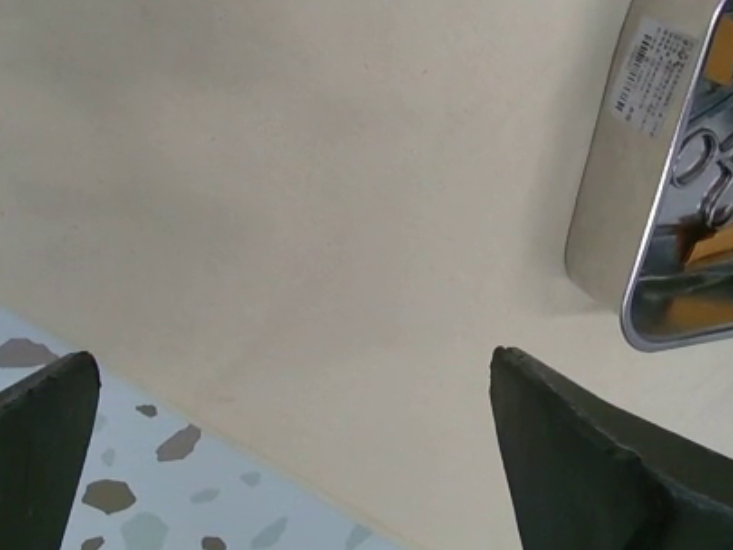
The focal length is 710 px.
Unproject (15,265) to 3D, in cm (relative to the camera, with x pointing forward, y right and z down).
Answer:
(21.6, -11.0, -0.3)

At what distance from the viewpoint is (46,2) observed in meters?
0.187

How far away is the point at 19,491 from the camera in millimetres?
107

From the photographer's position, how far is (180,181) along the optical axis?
0.227 meters

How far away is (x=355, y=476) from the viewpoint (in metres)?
0.325

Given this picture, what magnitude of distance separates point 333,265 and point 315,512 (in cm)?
12.6

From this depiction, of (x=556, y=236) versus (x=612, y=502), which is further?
(x=556, y=236)

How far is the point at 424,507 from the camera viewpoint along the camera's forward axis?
0.355 meters

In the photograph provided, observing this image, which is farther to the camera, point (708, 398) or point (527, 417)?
point (708, 398)

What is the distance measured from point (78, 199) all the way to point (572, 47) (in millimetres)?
188

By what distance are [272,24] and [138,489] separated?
0.601 feet

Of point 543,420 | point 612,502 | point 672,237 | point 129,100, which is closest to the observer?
point 612,502

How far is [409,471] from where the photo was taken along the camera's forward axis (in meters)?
0.338

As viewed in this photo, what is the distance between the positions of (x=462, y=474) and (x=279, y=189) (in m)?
0.187

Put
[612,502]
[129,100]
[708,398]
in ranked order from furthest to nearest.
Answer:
[708,398] → [129,100] → [612,502]

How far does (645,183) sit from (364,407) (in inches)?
5.73

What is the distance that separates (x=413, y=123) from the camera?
0.254m

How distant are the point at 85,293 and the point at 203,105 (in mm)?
74

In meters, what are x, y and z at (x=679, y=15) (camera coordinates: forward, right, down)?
(0.250, 0.111, -0.092)

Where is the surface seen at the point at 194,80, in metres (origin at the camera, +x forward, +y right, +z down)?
(0.214, -0.053, -0.060)

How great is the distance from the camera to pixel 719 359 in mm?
406

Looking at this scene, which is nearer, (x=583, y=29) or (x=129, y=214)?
(x=129, y=214)

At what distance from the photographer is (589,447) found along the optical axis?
0.320ft
